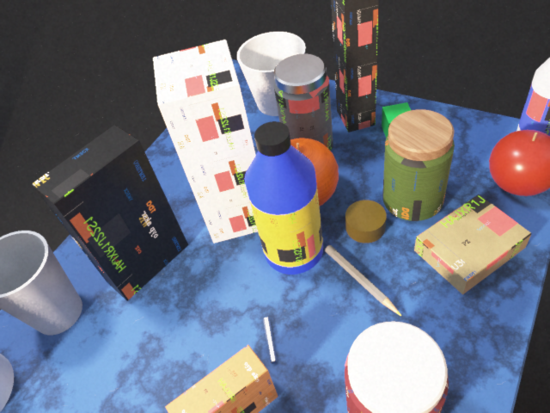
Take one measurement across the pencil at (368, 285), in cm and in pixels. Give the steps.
Physical span ≈ 10.6 cm
Edge pixels: (326, 246), (401, 315)
Span in the image = √((401 − 326)² + (315 − 246)²) = 102 px
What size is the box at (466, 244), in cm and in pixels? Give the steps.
Physical span ≈ 9.3 cm
Edge pixels: (434, 269), (506, 215)
Span in the image = √((506 − 434)² + (269 − 215)²) = 90 px
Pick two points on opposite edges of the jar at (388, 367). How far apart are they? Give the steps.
Physical span ≈ 7.2 cm
Edge pixels: (345, 367), (446, 367)
Span in the image = 446 − 345 = 101 px
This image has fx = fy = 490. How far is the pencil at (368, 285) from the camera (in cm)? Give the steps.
Distance = focal length × physical span / span in the image = 490 × 10.6 / 102 = 50.9 cm
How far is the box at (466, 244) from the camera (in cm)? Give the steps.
Distance = focal length × physical span / span in the image = 490 × 9.3 / 90 = 50.6 cm
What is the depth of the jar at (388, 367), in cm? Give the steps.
Distance = focal length × physical span / span in the image = 490 × 7.2 / 101 = 34.9 cm
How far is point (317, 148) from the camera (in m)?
0.544
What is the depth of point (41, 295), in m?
0.468
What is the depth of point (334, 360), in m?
0.466
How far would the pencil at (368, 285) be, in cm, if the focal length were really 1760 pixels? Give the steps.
Distance = focal length × physical span / span in the image = 1760 × 10.6 / 102 = 182.9 cm
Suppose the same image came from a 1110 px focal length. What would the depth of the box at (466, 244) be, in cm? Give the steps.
Distance = focal length × physical span / span in the image = 1110 × 9.3 / 90 = 114.7 cm
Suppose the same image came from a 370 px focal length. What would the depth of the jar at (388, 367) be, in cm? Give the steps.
Distance = focal length × physical span / span in the image = 370 × 7.2 / 101 = 26.4 cm
